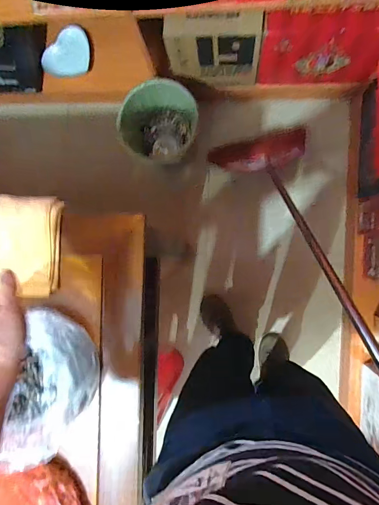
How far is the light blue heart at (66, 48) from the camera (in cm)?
129.2
